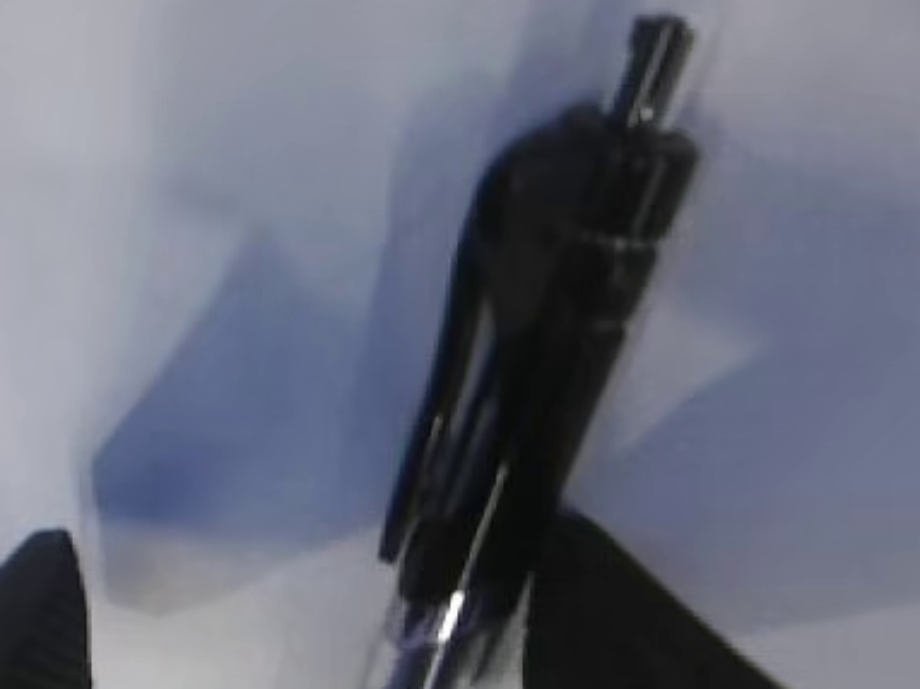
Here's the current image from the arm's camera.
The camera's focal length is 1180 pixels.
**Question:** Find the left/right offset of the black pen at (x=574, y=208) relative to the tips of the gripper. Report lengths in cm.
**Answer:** Right: 2.2 centimeters

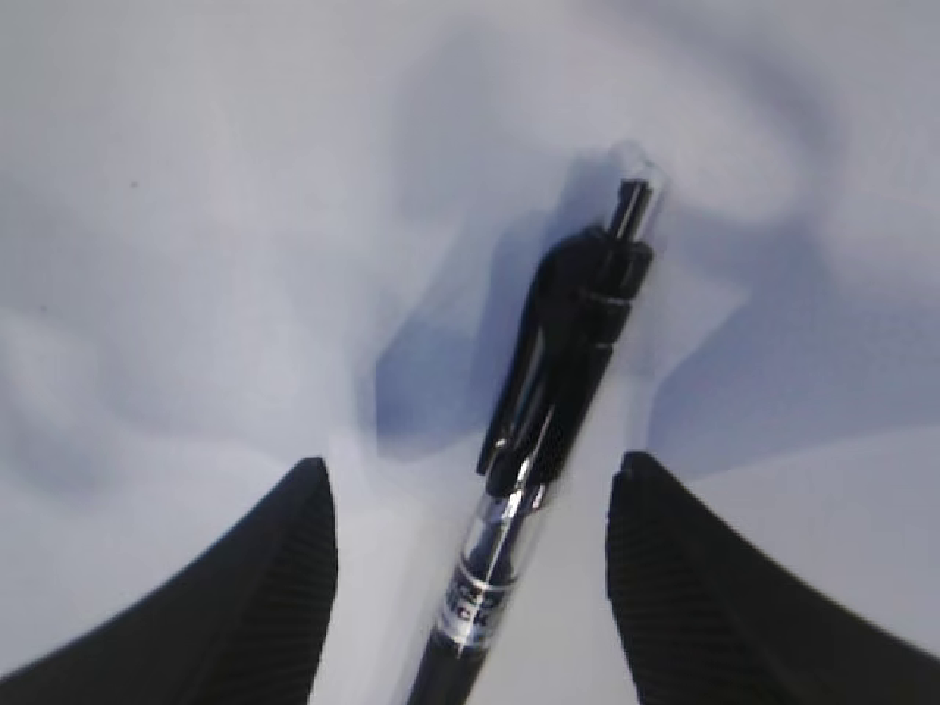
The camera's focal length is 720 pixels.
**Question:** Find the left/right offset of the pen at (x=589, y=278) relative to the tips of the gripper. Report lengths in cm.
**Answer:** Right: 1.9 centimeters

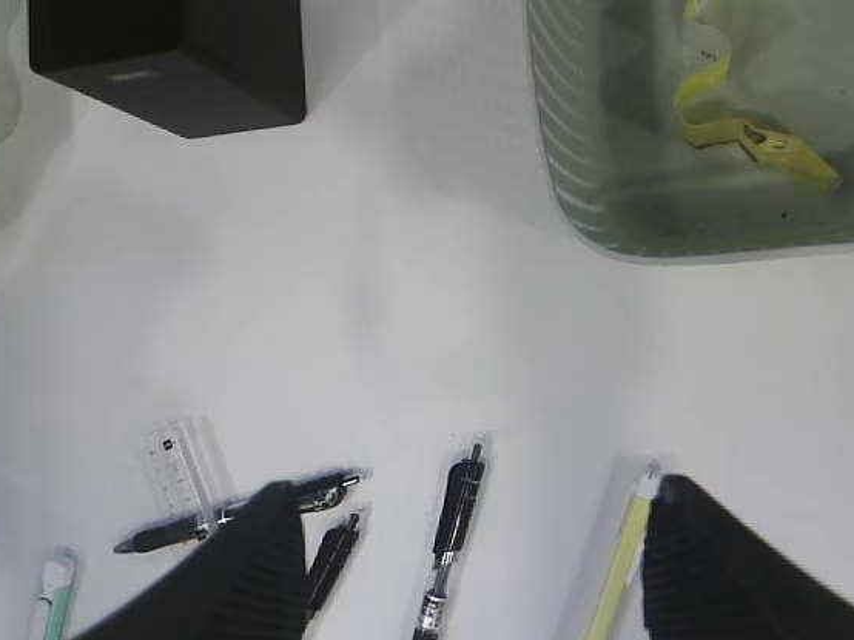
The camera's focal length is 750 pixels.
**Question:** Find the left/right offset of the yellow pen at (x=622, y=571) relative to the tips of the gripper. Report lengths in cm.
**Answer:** Right: 7.0 centimeters

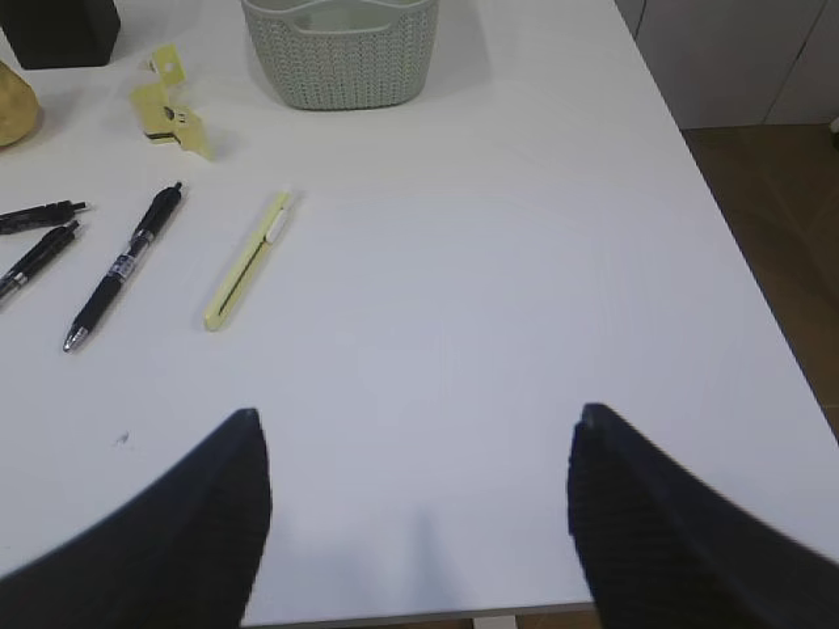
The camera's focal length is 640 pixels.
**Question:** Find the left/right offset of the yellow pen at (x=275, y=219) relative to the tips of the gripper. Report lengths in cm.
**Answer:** Left: 9.0 centimeters

